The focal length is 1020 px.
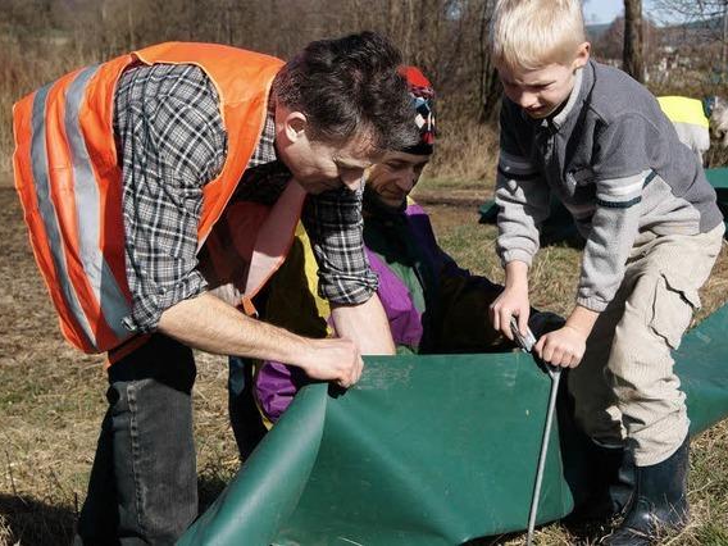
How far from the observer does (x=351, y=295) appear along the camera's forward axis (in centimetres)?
279

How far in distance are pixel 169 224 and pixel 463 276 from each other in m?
1.63

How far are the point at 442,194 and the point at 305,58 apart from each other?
8495 millimetres

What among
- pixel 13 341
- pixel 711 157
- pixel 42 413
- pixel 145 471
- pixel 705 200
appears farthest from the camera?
pixel 711 157

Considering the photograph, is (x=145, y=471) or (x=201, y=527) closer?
(x=201, y=527)

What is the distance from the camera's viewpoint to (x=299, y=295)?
3201 millimetres

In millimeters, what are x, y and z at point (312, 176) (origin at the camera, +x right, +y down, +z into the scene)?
(-120, -223, 2358)

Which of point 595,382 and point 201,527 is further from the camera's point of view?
point 595,382

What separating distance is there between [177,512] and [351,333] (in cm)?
66

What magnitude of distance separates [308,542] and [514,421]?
2.05ft

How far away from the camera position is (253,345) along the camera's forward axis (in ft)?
7.39

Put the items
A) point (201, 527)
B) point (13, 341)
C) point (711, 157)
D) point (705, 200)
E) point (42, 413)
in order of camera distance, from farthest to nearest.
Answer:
point (711, 157), point (13, 341), point (42, 413), point (705, 200), point (201, 527)

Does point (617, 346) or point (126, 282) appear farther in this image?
point (617, 346)

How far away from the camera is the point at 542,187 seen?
3077 mm

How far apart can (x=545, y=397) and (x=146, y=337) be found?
3.50 feet

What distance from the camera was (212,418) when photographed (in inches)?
166

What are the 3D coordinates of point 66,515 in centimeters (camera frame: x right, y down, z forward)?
(-95, 78, 328)

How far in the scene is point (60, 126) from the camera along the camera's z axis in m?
2.40

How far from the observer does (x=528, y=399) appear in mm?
2706

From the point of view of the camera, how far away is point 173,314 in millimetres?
2173

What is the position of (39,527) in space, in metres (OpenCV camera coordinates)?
(-1.00, 0.78, 3.15)

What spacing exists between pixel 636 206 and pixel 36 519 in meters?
2.06

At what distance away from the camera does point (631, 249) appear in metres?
2.81
